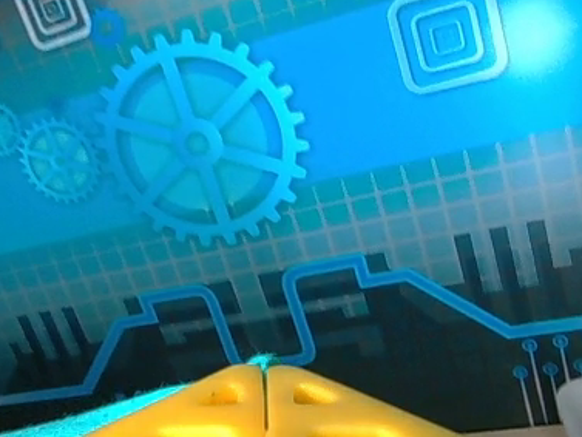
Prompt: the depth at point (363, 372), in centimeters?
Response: 86.2cm

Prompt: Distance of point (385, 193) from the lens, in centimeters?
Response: 75.4cm

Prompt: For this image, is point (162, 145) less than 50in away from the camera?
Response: yes

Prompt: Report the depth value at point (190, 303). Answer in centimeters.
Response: 87.1cm

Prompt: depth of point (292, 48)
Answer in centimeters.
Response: 70.1cm

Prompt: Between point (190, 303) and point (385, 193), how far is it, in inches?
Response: 12.7in

